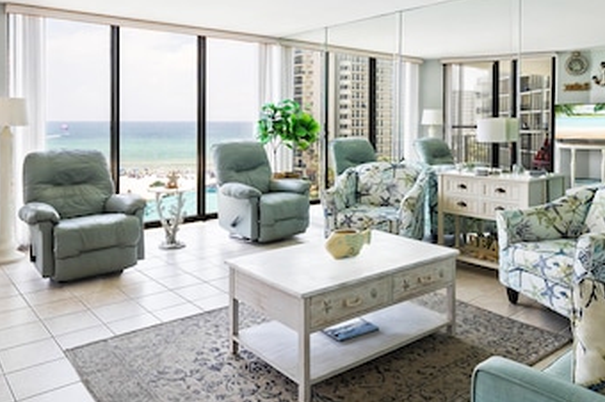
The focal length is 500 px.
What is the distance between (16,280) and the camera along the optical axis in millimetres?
4007

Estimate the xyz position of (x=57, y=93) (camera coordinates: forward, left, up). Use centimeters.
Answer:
(517, 263, 116)

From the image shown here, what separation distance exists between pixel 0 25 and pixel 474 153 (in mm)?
5410

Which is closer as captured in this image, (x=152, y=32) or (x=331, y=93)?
(x=152, y=32)

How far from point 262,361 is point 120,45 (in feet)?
13.1

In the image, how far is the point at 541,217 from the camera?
11.4 feet

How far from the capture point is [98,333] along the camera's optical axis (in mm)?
3082

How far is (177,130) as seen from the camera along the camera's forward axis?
22.5 feet

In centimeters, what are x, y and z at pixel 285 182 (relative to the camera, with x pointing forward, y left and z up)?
(552, 20, 23)

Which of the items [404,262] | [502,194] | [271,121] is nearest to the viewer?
[404,262]

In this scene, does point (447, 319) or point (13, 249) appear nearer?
point (447, 319)

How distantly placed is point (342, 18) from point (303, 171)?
2196 millimetres

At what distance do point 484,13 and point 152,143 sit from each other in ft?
17.4

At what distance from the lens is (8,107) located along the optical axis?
4165mm

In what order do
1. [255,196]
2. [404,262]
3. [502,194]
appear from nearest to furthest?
[404,262] < [502,194] < [255,196]

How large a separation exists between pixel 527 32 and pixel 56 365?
4.96 meters

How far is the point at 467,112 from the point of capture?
21.1ft

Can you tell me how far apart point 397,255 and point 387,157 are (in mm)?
3359

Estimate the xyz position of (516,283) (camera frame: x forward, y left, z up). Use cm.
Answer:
(339, -136, -50)

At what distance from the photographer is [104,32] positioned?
5197mm

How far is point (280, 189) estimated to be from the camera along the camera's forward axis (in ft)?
18.1

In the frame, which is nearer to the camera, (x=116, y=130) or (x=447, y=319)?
(x=447, y=319)

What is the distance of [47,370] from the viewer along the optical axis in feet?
8.74
